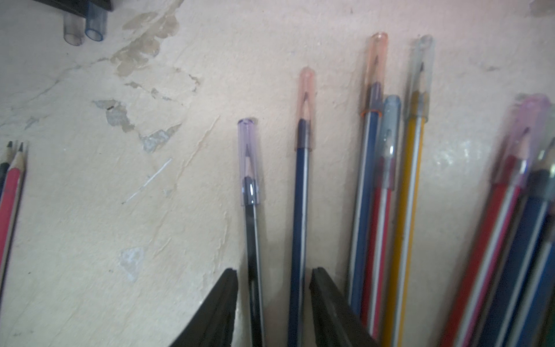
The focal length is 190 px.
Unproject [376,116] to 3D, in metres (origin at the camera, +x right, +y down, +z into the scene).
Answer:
(0.055, -0.028, 0.105)

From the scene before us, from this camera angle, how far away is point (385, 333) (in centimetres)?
8.8

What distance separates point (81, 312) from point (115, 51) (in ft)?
0.548

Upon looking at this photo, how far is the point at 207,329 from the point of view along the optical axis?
0.202 feet

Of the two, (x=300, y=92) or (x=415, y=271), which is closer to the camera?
(x=415, y=271)

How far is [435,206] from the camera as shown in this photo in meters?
0.099

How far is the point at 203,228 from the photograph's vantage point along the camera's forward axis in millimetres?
113

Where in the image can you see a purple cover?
(248, 156)

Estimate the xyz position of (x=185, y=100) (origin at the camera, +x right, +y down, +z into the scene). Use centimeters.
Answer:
(-6.0, -4.5, 13.2)

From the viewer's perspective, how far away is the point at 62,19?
0.548 ft

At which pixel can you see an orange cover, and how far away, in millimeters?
(306, 105), 119 millimeters

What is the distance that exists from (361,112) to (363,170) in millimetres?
33

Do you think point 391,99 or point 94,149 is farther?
point 94,149

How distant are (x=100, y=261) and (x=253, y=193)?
0.332 ft

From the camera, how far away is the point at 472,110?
4.16 inches

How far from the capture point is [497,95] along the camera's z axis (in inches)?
4.15

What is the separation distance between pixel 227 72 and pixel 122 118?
0.080 metres

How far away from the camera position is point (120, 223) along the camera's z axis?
121 millimetres
